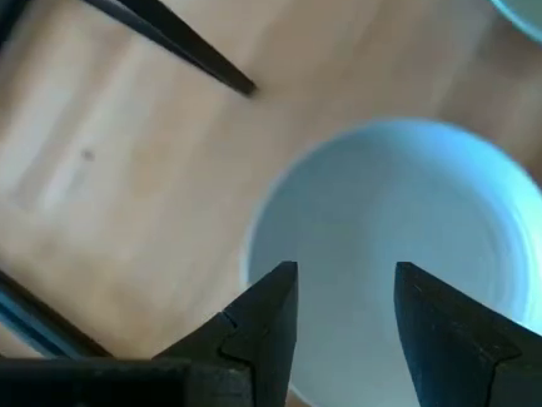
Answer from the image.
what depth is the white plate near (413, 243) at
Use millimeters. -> 264 mm
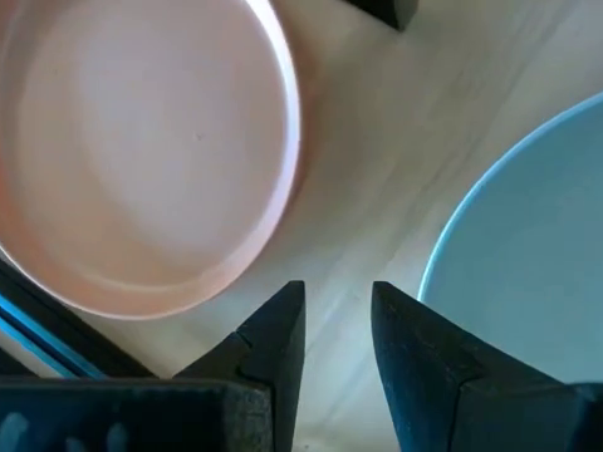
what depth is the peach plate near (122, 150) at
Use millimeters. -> 209 mm
